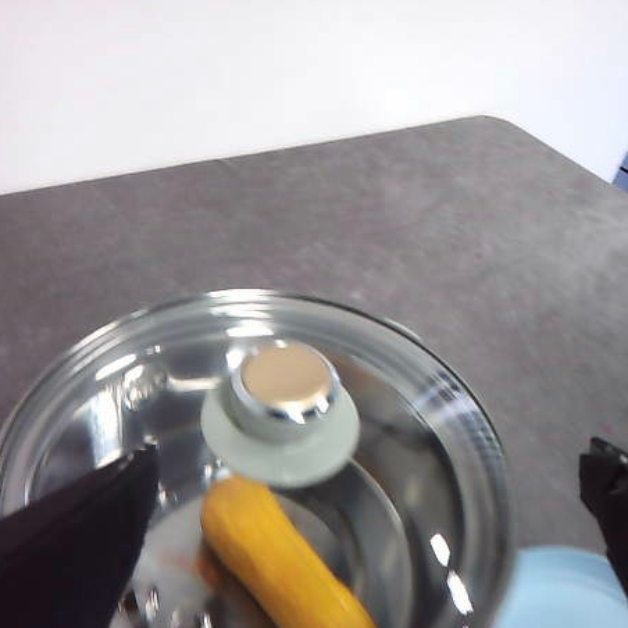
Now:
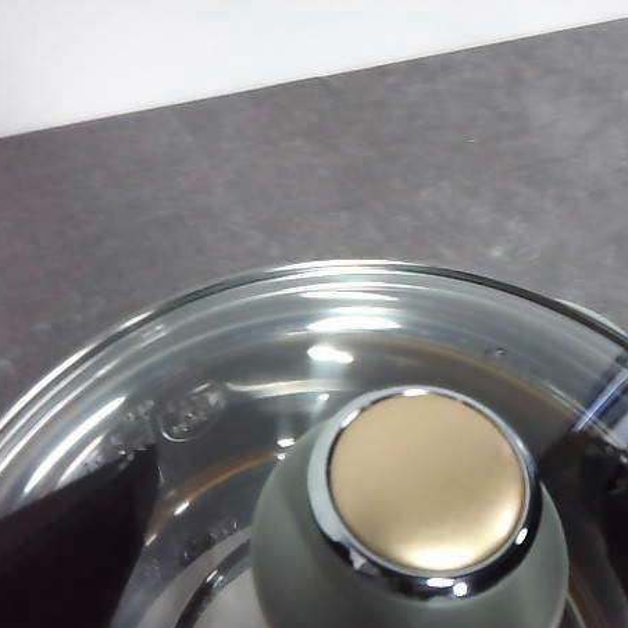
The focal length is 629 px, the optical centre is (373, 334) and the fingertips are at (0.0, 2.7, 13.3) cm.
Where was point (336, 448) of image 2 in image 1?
[246, 369]
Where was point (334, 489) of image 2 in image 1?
[246, 384]
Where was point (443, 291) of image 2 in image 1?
[306, 310]
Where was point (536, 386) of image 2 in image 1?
[360, 365]
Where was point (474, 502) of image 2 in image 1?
[307, 389]
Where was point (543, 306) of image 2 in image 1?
[371, 320]
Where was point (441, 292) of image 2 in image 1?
[304, 311]
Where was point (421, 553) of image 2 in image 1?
[284, 404]
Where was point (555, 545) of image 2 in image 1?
[349, 412]
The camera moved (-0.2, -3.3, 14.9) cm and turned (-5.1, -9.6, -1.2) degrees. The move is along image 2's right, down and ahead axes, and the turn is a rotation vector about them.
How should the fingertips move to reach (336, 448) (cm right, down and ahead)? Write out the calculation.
In image 1: (246, 369)
Lens distortion: small
With the camera's turn undone = (246, 369) rotated by (5.1, 9.6, 1.2) degrees = (353, 311)
Parallax in y = 311 − 448 = -137 px
Pixels from centre = 311 − 334 = -23 px
Depth = (focal length × move down − pixels from centre × move ahead) ÷ parallax = (629 × (-3.3) − (-23) × 14.9) ÷ (-137) = (-2075.7 − (-342.7)) ÷ (-137) = -1733 ÷ (-137) = 12.6 cm
Right of the camera = (x − centre x) × depth ÷ focal length = (336 − 373) × 12.6 ÷ 629 = -0.7 cm
Down from the camera = (y − centre y) × depth ÷ focal length = (448 − 334) × 12.6 ÷ 629 = 2.3 cm
Offset = (right, down, depth) − fingertips = (-0.7, 2.3, 12.6) − (0.0, 2.7, 13.3) = (-0.7, -0.4, -0.7) cm
Between the fingers? yes
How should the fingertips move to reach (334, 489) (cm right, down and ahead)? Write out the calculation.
In image 1: (246, 384)
Lens distortion: small
With the camera's turn undone = (246, 384) rotated by (5.1, 9.6, 1.2) degrees = (353, 326)
Parallax in y = 326 − 489 = -163 px
Pixels from centre = 326 − 334 = -8 px
Depth = (focal length × move down − pixels from centre × move ahead) ÷ parallax = (629 × (-3.3) − (-8) × 14.9) ÷ (-163) = (-2075.7 − (-119.2)) ÷ (-163) = -1956.5 ÷ (-163) = 12.0 cm
Right of the camera = (x − centre x) × depth ÷ focal length = (334 − 373) × 12.0 ÷ 629 = -0.7 cm
Down from the camera = (y − centre y) × depth ÷ focal length = (489 − 334) × 12.0 ÷ 629 = 3.0 cm
Offset = (right, down, depth) − fingertips = (-0.7, 3.0, 12.0) − (0.0, 2.7, 13.3) = (-0.7, 0.3, -1.3) cm
Between the fingers? yes
